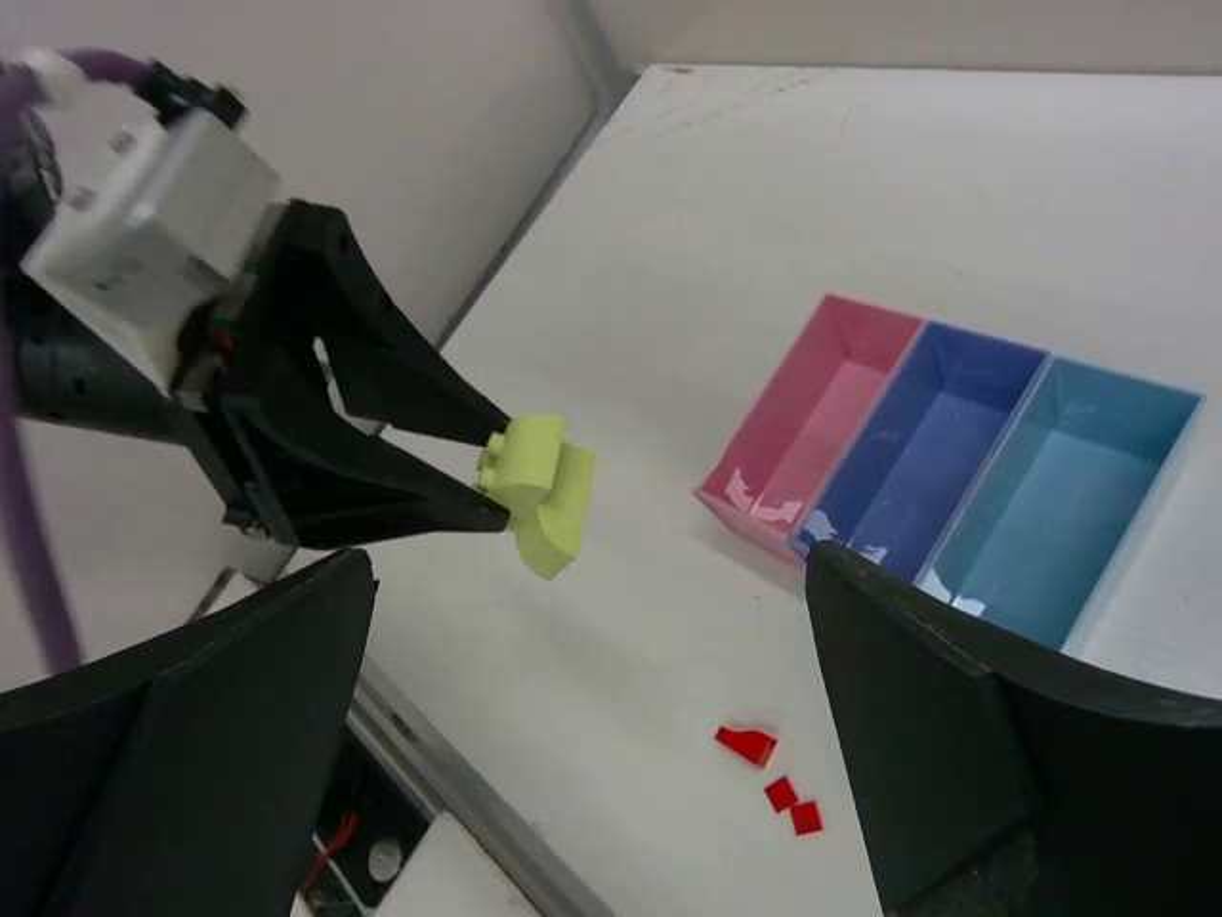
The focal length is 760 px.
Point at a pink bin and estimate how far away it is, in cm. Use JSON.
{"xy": [829, 381], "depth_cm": 55.2}
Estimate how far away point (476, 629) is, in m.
0.614
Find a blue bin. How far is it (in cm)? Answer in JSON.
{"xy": [1045, 516], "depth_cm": 44.4}
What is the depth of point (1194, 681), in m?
0.378
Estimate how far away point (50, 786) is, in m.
0.065
